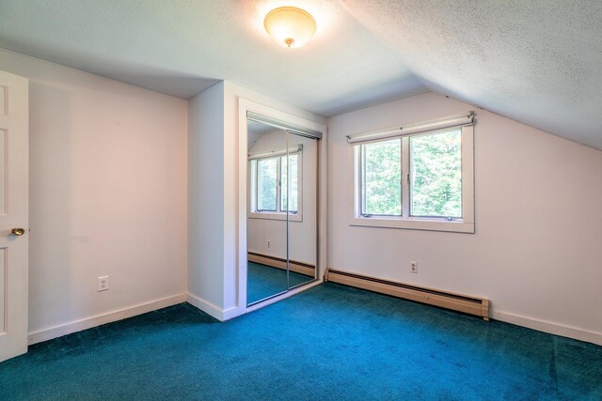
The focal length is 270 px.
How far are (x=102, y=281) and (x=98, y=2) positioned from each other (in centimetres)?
221

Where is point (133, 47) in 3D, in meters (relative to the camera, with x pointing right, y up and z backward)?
(-1.25, 1.14, -2.02)

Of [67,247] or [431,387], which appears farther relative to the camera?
[67,247]

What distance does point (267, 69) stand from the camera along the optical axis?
7.86 ft

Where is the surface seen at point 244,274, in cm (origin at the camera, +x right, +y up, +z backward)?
(-58, -75, -275)

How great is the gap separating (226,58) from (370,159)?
2.07 metres

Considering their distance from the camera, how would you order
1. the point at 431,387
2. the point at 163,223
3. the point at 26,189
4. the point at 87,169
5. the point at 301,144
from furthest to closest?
the point at 301,144
the point at 163,223
the point at 87,169
the point at 26,189
the point at 431,387

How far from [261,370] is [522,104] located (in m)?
2.63

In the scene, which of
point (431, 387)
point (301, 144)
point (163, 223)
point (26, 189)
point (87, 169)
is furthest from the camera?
point (301, 144)

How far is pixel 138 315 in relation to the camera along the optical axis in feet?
8.79

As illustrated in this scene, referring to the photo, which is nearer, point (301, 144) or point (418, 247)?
point (418, 247)

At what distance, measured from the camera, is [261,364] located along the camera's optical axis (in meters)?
1.89

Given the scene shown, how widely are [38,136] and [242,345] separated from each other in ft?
7.68

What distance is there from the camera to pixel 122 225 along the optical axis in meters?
2.63

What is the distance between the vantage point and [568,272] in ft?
7.39

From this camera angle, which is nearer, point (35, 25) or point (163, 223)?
point (35, 25)

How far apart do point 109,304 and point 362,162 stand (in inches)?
124

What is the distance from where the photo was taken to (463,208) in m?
2.73

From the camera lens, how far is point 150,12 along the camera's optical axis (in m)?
1.64

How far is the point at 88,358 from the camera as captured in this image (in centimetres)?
195

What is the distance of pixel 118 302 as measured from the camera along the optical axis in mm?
2578

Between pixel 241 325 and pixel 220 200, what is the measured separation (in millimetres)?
1181

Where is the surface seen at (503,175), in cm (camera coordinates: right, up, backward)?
(189, 24, -253)
